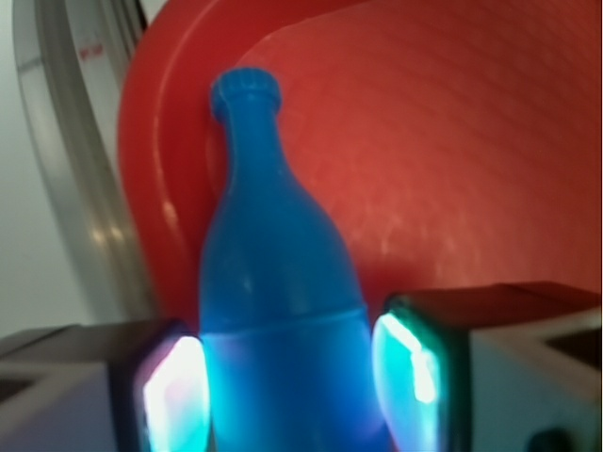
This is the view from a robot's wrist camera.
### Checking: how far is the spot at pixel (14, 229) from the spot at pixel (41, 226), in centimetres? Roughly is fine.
1

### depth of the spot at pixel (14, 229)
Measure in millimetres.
102

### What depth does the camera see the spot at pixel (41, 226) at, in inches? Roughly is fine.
4

